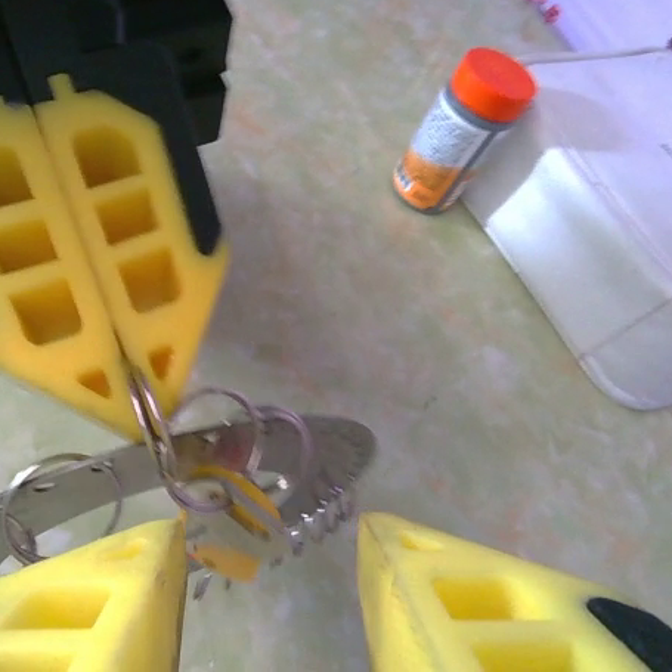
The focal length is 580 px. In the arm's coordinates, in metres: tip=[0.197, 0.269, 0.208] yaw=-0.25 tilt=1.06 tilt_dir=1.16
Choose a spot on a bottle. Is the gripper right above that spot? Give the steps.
Bottle: pixel (491, 89)
Going straight down, the gripper lands at: (152, 648)
Offset right in the image ≈ 0.167 m
Offset up in the image ≈ 0.289 m
Image right, in the arm's axes = (cos(yaw), sin(yaw)) = (cos(-0.25), sin(-0.25)) = (0.969, -0.247)
Image up, in the arm's axes = (-sin(yaw), cos(yaw)) = (0.247, 0.969)
Move = offset right * image right + offset up * image up = 0.167 * (0.969, -0.247) + 0.289 * (0.247, 0.969) = (0.233, 0.239) m
Goal = tip + move = (0.197, 0.269) + (0.233, 0.239) = (0.430, 0.508) m
Distance to move = sqrt(0.233^2 + 0.239^2) = 0.334 m
Lined up (within 0.02 m)? 0.334 >= 0.02, so no
